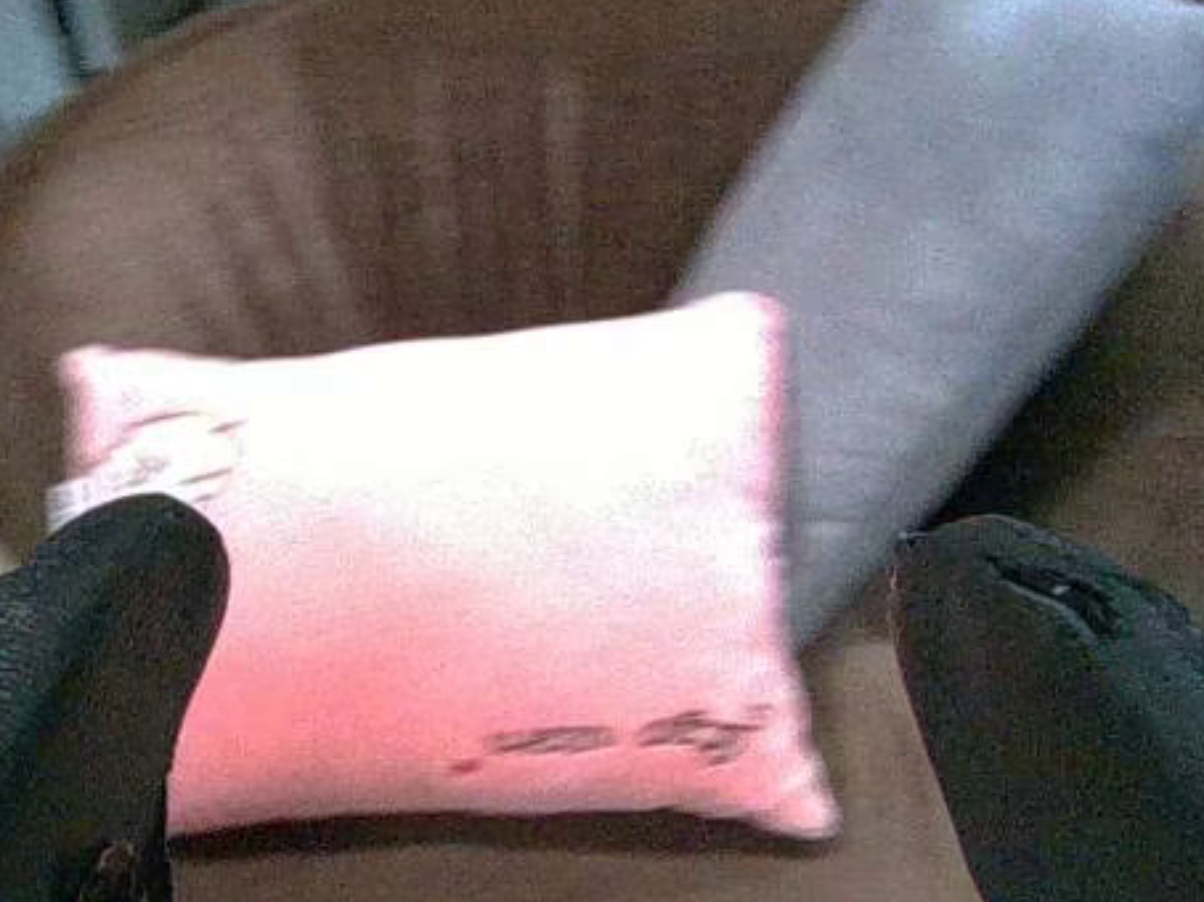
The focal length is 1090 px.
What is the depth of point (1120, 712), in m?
0.072
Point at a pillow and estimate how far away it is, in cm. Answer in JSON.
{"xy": [977, 160], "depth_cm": 48.3}
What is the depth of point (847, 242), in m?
0.532
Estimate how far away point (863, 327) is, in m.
0.530
